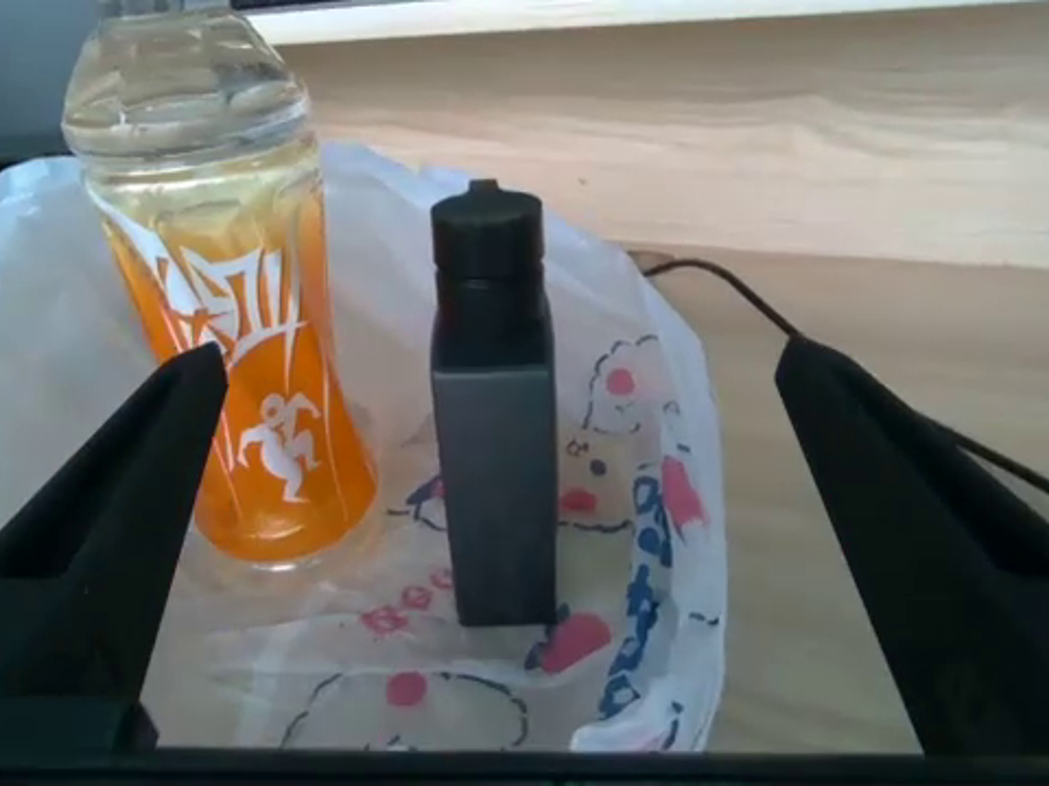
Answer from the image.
Operator: how wide the round black cap is, in cm? No need to be exact.
Robot: 3 centimetres.
Operator: Any idea how far the round black cap at <488, 219> is from the orange bottle at <191, 140>, in cm? No need to be exact.
Robot: 8 centimetres.
